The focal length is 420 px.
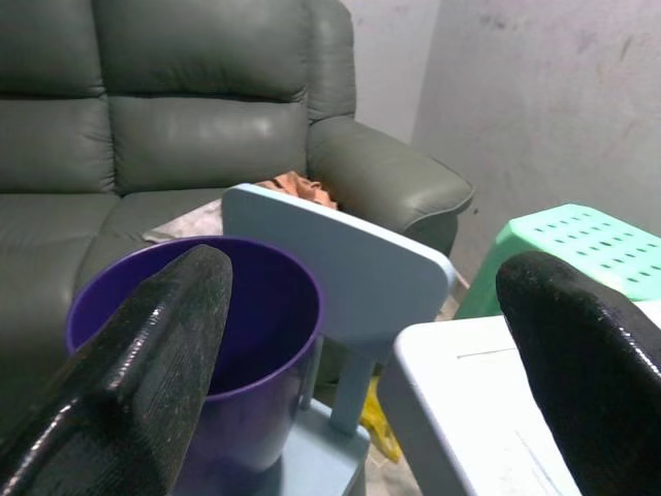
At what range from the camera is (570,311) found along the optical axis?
0.241 feet

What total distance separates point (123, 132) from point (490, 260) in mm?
950

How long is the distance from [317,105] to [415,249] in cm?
84.2

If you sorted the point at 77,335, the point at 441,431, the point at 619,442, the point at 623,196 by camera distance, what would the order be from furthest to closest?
1. the point at 623,196
2. the point at 77,335
3. the point at 441,431
4. the point at 619,442

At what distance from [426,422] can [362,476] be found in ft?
2.093

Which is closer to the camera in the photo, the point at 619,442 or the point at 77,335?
the point at 619,442

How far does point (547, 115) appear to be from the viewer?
1.051m

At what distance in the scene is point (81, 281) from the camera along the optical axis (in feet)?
2.550

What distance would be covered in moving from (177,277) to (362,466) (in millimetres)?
741

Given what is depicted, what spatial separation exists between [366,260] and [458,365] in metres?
0.356

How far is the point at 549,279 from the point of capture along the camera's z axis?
0.270 feet

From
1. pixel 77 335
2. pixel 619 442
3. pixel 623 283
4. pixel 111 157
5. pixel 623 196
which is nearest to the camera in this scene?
pixel 619 442

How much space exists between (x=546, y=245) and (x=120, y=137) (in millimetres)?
1031

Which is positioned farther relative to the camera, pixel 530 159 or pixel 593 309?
pixel 530 159

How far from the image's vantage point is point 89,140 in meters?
1.067

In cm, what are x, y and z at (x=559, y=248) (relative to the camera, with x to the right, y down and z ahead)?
(38.2, 0.4, 68.7)

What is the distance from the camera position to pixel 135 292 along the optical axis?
0.074 metres

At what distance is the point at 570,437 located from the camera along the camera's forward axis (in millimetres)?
76

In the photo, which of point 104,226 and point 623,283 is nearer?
point 623,283

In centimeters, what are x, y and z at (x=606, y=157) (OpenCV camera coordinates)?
(61.8, -19.7, 91.9)

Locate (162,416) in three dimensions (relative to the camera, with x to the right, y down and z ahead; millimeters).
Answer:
(-26, 27, 65)

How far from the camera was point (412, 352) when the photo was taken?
221 millimetres

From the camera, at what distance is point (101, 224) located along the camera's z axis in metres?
0.934
